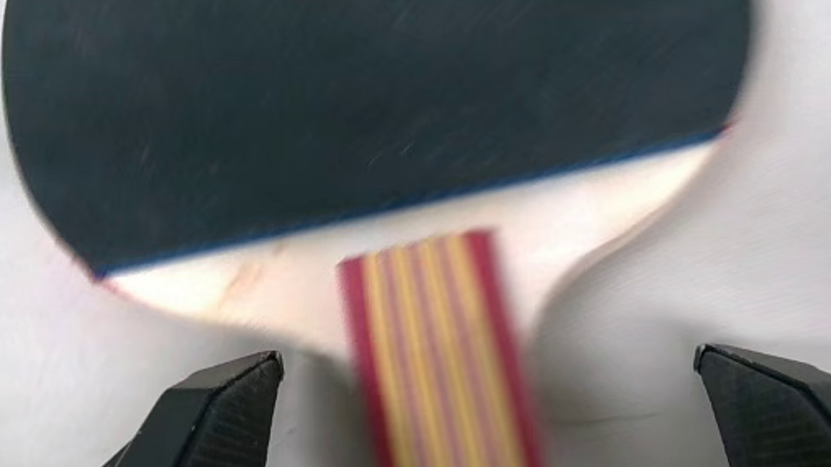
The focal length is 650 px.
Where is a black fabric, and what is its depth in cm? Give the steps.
Location: (222, 82)
Edge pixels: (5, 97), (733, 97)
Size in the image = 733 - 5 = 728 px
Physical size: about 13.8 cm
Depth = focal length * physical size / size in the image = 650 * 13.8 / 728 = 12.3 cm
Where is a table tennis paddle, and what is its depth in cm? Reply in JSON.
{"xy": [251, 107], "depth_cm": 12.0}
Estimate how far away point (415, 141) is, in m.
0.12
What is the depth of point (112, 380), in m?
0.12
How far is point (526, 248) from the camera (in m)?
0.11
